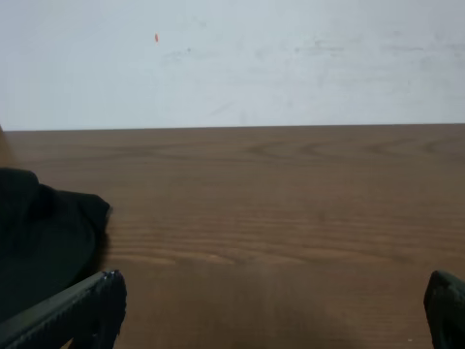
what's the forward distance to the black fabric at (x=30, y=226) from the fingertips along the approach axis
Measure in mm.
Around 185 mm to go.
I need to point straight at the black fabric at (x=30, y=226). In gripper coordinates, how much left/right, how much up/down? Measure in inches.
Move 9.5 in left and 4.4 in down.
